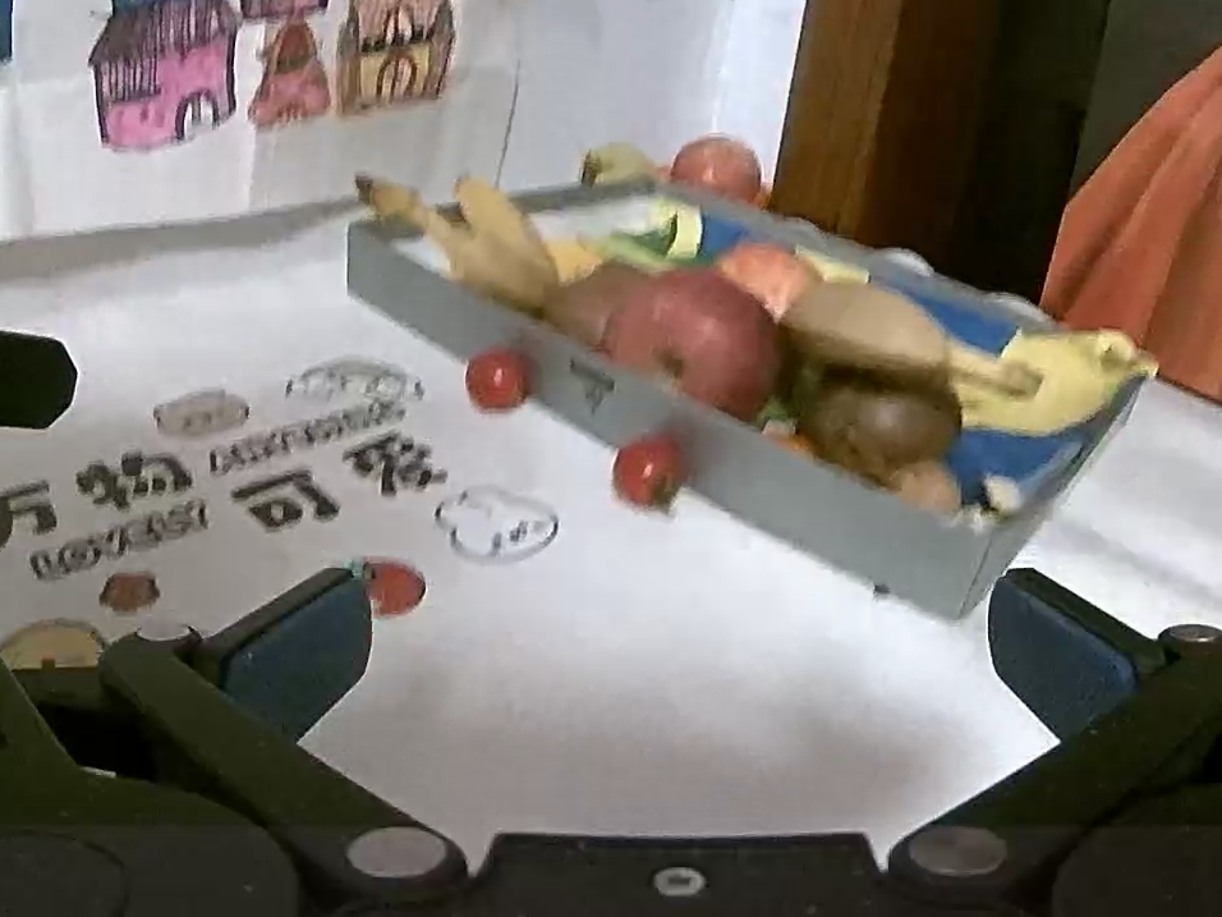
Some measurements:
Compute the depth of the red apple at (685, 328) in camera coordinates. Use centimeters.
35.5

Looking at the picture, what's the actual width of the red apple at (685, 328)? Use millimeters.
45

